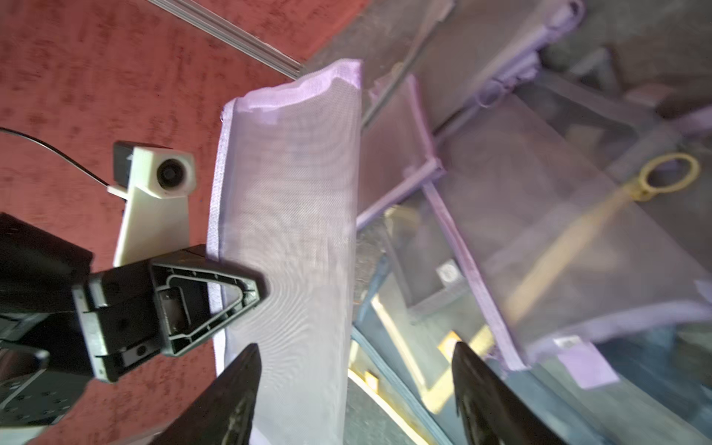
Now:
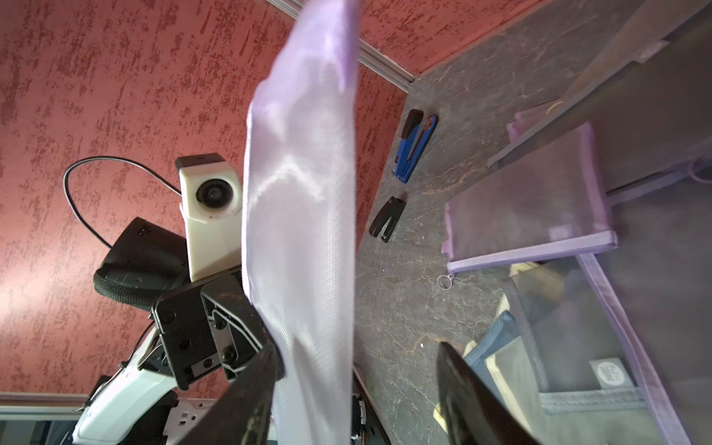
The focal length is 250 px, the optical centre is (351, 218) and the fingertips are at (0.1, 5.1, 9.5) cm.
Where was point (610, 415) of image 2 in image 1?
[451, 306]
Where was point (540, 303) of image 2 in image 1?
[403, 236]
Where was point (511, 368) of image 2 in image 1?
[391, 302]
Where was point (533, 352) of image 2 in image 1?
[400, 277]
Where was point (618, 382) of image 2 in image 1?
[453, 277]
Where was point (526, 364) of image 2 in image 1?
[398, 291]
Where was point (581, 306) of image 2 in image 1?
[429, 228]
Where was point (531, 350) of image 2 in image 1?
[399, 277]
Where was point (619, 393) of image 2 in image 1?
[455, 286]
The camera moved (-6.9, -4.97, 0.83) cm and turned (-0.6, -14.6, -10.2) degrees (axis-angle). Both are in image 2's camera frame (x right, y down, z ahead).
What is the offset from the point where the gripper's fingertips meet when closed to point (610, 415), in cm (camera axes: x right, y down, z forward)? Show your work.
In image 1: (451, 306)
Lens distortion: small
With the camera's turn undone = (451, 306) rotated by (0.6, 14.6, 10.2) degrees = (513, 340)
Disparity in x = 513 - 610 = -97 px
Pixels from centre = 513 - 351 = 162 px
Depth = (focal length * move right - pixels from centre * move ahead) / disparity = (250 * (-6.9) - 162 * 0.83) / (-97) = (-1725 - 134.46) / (-97) = -1859.46 / (-97) = 19.2 cm
Right of the camera ≈ 20.0 cm
Down from the camera ≈ 14.2 cm
From the fingertips = (right, down, depth) - fingertips = (20.0, 14.2, 19.2) - (0.1, 5.1, 9.5) = (19.9, 9.1, 9.7) cm
Between the fingers? no
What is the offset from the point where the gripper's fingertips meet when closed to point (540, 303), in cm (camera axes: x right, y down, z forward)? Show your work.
In image 1: (403, 236)
Lens distortion: small
With the camera's turn undone = (403, 236) rotated by (0.6, 14.6, 10.2) degrees = (470, 251)
Disparity in x = 470 - 540 = -70 px
Pixels from centre = 470 - 351 = 119 px
Depth = (focal length * move right - pixels from centre * move ahead) / disparity = (250 * (-6.9) - 119 * 0.83) / (-70) = (-1725 - 98.77) / (-70) = -1823.77 / (-70) = 26.1 cm
Right of the camera ≈ 19.9 cm
Down from the camera ≈ 8.3 cm
From the fingertips = (right, down, depth) - fingertips = (19.9, 8.3, 26.1) - (0.1, 5.1, 9.5) = (19.8, 3.2, 16.6) cm
Between the fingers? no
